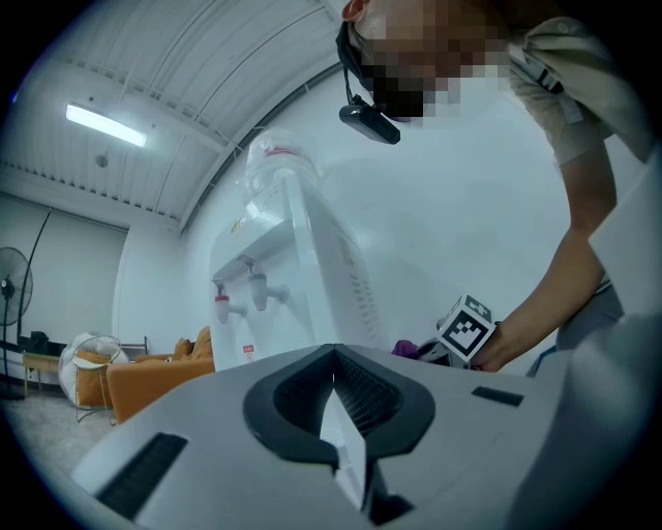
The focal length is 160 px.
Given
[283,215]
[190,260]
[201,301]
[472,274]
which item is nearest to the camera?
[283,215]

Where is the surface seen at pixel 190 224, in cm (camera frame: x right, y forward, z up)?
(-203.9, 177.1, 59.5)

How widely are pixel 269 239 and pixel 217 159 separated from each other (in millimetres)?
2304

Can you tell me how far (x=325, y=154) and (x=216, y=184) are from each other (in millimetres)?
1531

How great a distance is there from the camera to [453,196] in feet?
1.340

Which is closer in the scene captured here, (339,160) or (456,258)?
(456,258)

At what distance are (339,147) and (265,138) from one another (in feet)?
1.271

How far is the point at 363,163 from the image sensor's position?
0.588m

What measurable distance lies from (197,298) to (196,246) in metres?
0.618

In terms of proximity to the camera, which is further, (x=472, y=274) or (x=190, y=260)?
(x=190, y=260)

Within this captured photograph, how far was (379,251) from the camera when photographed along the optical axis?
50.9cm

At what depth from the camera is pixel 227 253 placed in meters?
0.284

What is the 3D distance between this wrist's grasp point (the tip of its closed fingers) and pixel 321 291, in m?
0.074

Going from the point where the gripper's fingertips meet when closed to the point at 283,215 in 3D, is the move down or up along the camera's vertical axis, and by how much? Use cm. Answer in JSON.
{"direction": "up", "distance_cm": 12.9}

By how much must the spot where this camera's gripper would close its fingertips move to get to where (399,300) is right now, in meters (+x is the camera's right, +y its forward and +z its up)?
(0.202, 0.342, -0.056)

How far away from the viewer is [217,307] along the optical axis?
232 mm

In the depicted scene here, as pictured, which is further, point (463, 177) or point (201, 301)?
point (201, 301)

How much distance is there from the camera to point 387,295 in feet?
1.550

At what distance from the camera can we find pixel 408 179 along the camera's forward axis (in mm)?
493

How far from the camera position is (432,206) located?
0.441 metres

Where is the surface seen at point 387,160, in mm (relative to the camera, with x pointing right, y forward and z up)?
(223, 539, 419)

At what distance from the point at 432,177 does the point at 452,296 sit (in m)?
0.404

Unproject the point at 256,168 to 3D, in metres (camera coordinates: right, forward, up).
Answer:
(-0.224, 0.393, 0.288)

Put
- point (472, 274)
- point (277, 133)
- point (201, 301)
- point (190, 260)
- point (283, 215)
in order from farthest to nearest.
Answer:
point (190, 260), point (201, 301), point (277, 133), point (472, 274), point (283, 215)

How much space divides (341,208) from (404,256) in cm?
31.0

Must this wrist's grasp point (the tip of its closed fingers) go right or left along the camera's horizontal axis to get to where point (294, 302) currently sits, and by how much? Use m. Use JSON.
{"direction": "left", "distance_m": 0.065}

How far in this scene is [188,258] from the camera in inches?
62.53
